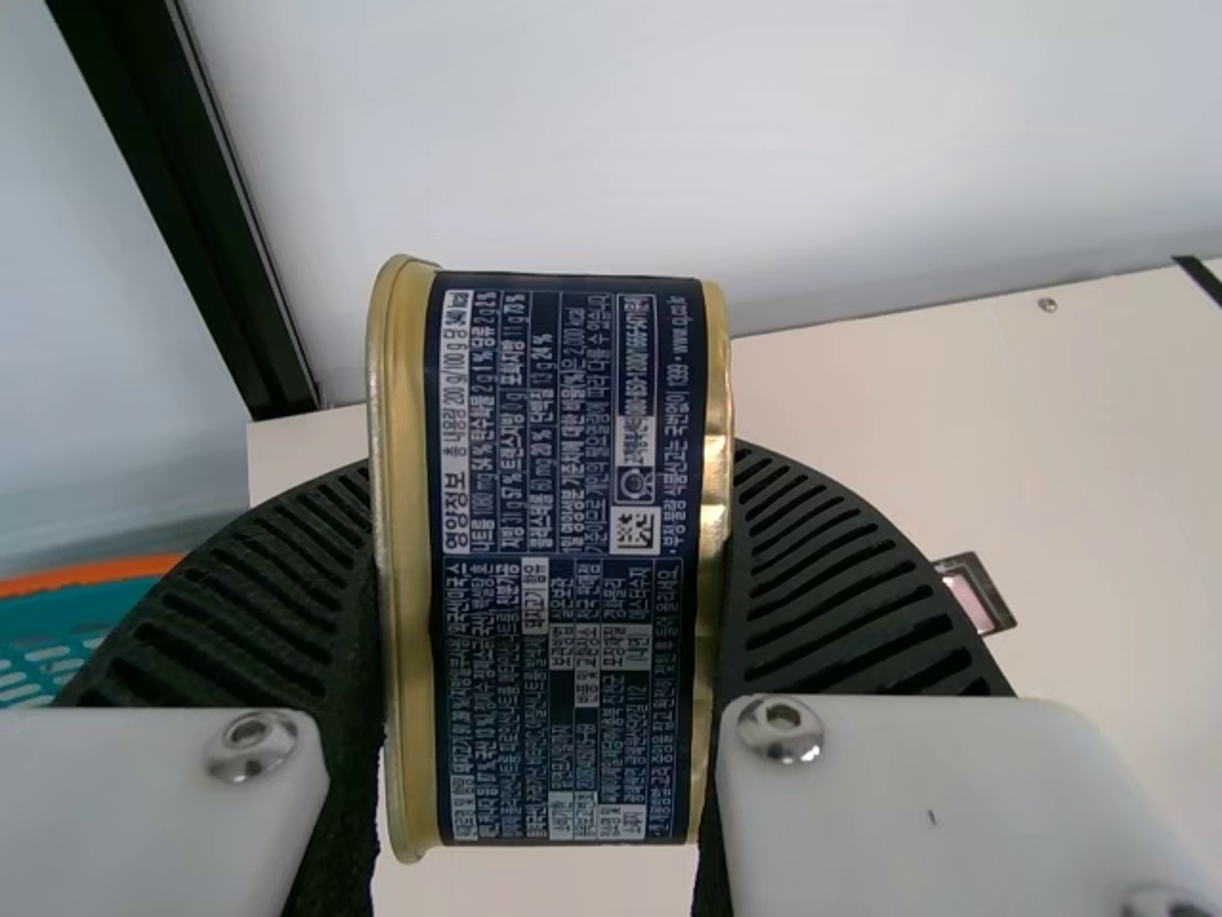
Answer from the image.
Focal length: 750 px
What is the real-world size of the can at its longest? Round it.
3 in.
